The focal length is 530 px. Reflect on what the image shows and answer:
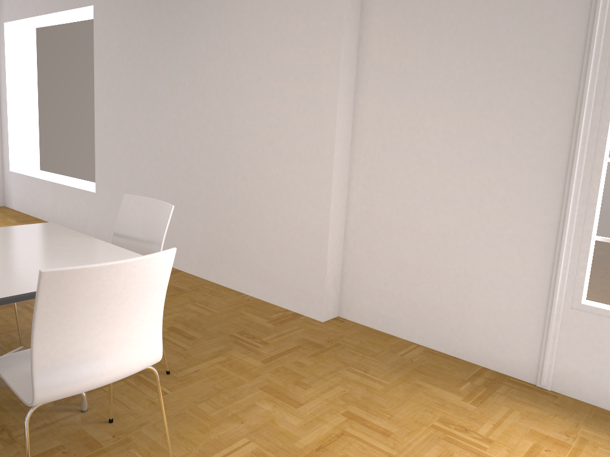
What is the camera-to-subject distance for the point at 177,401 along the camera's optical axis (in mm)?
2610

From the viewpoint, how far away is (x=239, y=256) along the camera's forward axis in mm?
4295

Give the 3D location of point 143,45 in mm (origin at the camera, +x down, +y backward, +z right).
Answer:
(-1593, -4888, -1497)

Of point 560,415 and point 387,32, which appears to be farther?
point 387,32

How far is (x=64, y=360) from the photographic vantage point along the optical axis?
1700 millimetres

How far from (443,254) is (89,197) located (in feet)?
13.5

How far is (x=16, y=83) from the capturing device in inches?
280

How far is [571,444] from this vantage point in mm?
2443

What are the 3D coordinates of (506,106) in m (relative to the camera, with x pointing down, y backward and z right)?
(-0.62, -2.97, 1.13)

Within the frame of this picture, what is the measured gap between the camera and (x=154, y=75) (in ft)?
15.8

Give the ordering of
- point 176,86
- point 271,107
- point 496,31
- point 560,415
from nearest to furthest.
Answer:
point 560,415, point 496,31, point 271,107, point 176,86

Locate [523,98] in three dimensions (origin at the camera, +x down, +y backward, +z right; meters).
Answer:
(-0.66, -2.91, 1.20)

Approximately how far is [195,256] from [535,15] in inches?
126

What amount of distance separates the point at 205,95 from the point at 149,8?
1124mm

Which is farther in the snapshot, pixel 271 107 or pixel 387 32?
pixel 271 107

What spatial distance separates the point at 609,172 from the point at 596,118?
286 millimetres

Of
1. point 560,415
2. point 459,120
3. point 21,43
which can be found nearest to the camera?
point 560,415

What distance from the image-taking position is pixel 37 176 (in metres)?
6.80

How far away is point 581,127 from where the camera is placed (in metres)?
2.70

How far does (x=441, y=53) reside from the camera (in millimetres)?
3191

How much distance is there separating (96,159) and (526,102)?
173 inches

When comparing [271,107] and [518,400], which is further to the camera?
[271,107]

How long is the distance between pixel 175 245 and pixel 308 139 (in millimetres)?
1858
